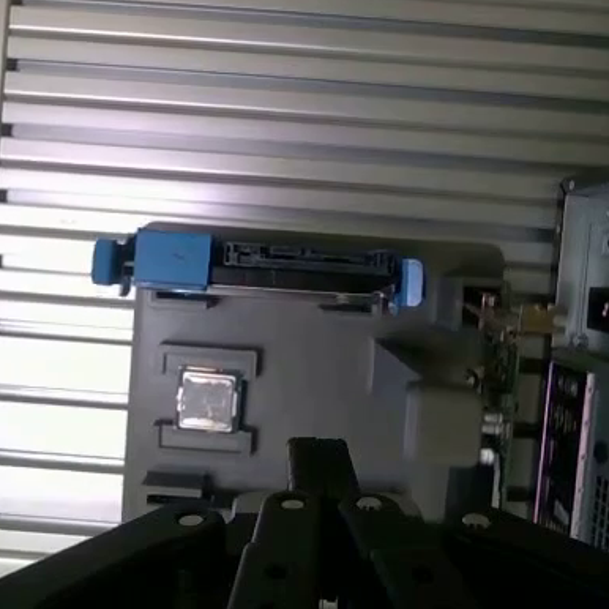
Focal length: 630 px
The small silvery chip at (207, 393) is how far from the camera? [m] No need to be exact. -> 0.36 metres.
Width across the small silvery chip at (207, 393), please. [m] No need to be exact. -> 0.03 metres.
